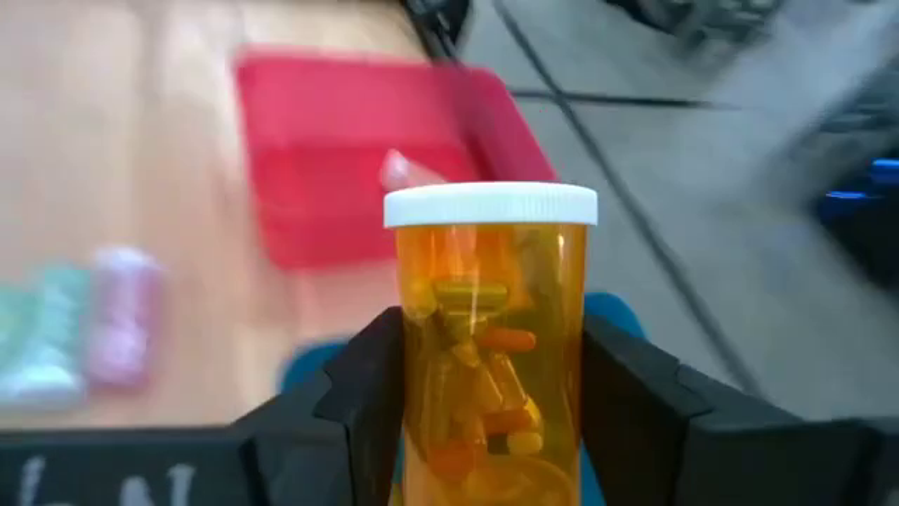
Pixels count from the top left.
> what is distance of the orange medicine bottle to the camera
8 cm
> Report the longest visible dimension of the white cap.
4 cm
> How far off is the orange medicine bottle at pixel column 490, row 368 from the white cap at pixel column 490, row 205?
3 cm
